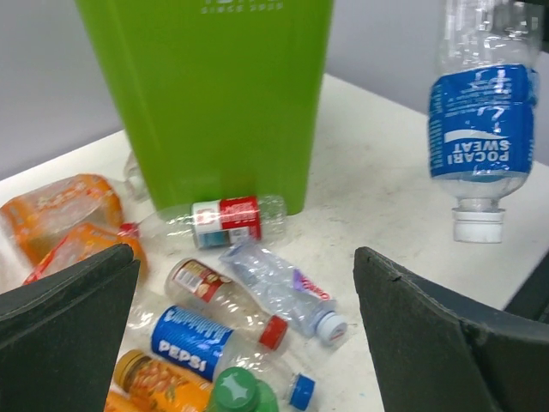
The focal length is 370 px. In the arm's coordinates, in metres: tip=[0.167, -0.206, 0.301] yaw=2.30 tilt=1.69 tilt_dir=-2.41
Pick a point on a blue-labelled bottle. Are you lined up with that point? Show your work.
Blue-labelled bottle: pixel (483, 99)
Going straight down, the gripper lands at: (251, 384)
Gap right in the image ≈ 0.147 m
Gap up in the image ≈ 0.123 m
Image right, in the arm's axes = (cos(yaw), sin(yaw)) = (cos(2.30), sin(2.30)) = (-0.666, 0.746)
Image up, in the arm's axes = (-sin(yaw), cos(yaw)) = (-0.746, -0.666)
Move = gap right × image right + gap up × image up = 0.147 × (-0.666, 0.746) + 0.123 × (-0.746, -0.666) = (-0.190, 0.028) m
New position = tip + move = (0.167, -0.206) + (-0.190, 0.028) = (-0.023, -0.178) m
Distance to move = √((-0.190)² + 0.028²) = 0.192 m
Lined up (within 0.02 m)? 0.192 ≥ 0.02, so no
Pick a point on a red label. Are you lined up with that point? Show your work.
Red label: pixel (238, 209)
Going straight down, the gripper lands at: (251, 384)
Gap right in the image ≈ -0.027 m
Gap up in the image ≈ 0.261 m
Image right, in the arm's axes = (cos(yaw), sin(yaw)) = (cos(2.30), sin(2.30)) = (-0.666, 0.746)
Image up, in the arm's axes = (-sin(yaw), cos(yaw)) = (-0.746, -0.666)
Move = gap right × image right + gap up × image up = -0.027 × (-0.666, 0.746) + 0.261 × (-0.746, -0.666) = (-0.177, -0.194) m
New position = tip + move = (0.167, -0.206) + (-0.177, -0.194) = (-0.010, -0.400) m
Distance to move = √((-0.177)² + (-0.194)²) = 0.263 m
Lined up (within 0.02 m)? 0.263 ≥ 0.02, so no
